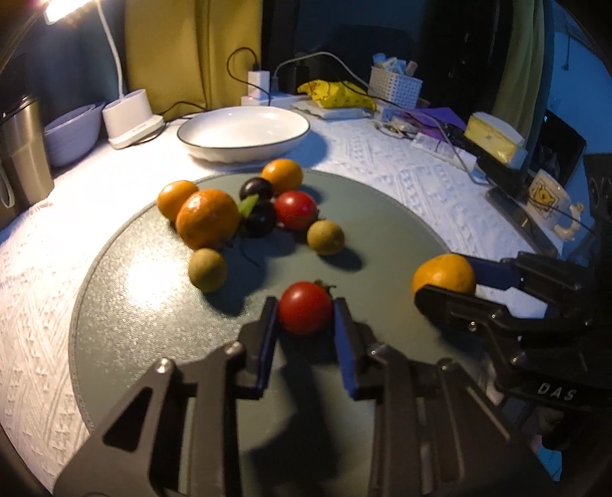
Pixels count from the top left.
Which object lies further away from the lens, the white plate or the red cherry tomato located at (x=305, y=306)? My answer is the white plate.
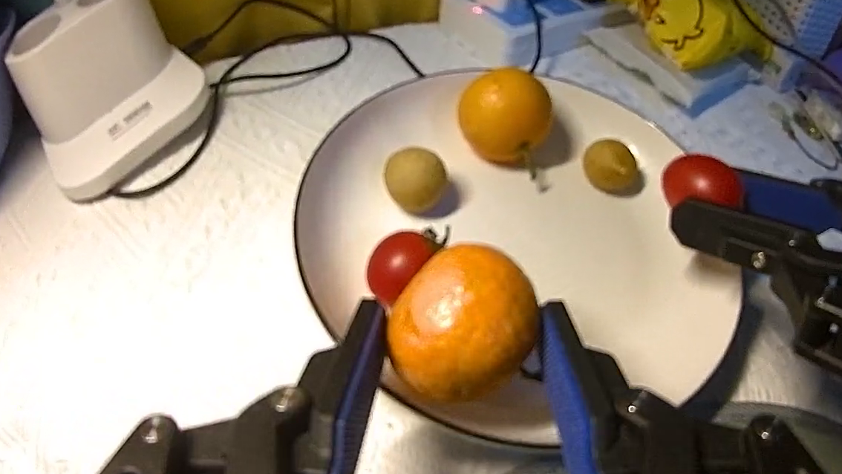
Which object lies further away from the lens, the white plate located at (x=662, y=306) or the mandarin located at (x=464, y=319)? My answer is the white plate.
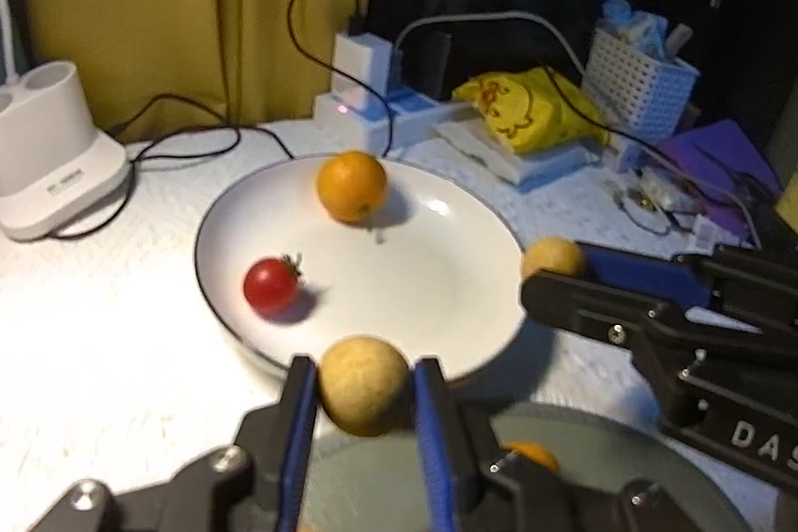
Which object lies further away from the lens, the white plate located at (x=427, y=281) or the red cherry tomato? My answer is the white plate.
